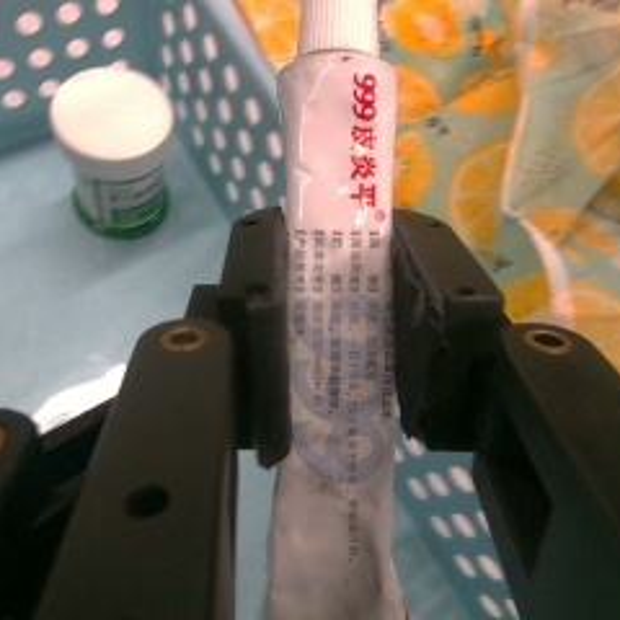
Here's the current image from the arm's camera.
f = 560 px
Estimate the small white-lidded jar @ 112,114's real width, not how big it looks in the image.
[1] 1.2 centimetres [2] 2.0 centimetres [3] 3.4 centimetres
[3] 3.4 centimetres
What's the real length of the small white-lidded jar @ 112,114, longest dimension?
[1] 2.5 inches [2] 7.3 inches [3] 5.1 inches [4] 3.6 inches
[1] 2.5 inches
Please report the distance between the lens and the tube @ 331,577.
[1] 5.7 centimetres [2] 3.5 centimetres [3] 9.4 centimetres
[3] 9.4 centimetres
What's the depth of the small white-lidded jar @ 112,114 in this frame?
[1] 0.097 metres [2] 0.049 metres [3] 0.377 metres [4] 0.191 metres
[4] 0.191 metres
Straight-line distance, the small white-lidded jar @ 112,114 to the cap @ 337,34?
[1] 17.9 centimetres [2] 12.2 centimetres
[2] 12.2 centimetres
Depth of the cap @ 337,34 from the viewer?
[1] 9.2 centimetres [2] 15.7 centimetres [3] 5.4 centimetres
[1] 9.2 centimetres
